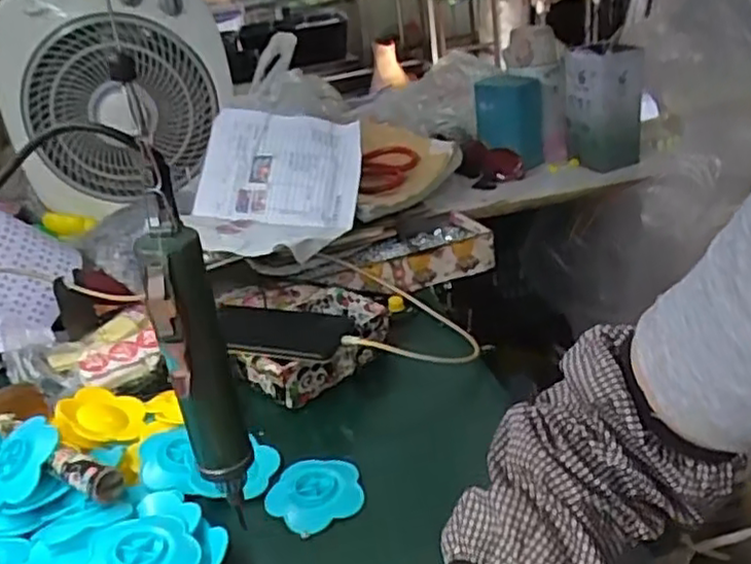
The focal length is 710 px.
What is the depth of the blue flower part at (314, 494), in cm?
59.1
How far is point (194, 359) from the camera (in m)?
0.448
